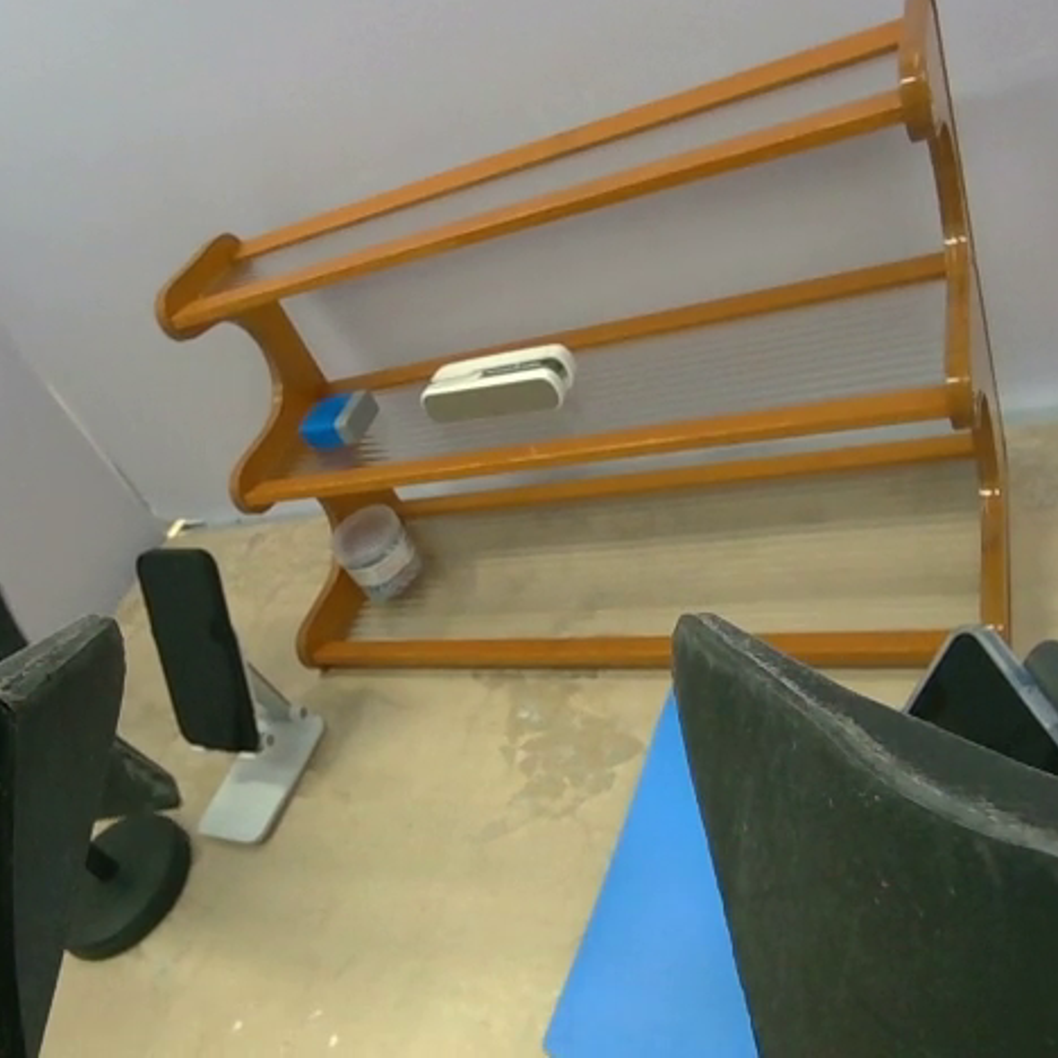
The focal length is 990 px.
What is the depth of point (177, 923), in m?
0.669
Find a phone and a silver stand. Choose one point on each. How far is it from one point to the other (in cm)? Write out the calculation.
Phone: at (977, 697), depth ≈ 41.8 cm
Silver stand: at (265, 774), depth ≈ 72.7 cm
Difference across the image ≈ 36.6 cm
Depth difference = 72.7 - 41.8 = 30.9 cm
Straight-line distance = √(difference across the image² + depth difference²) = √(36.6² + 30.9²) = 47.9 cm
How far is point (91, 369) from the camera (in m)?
0.990
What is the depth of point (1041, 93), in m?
0.537
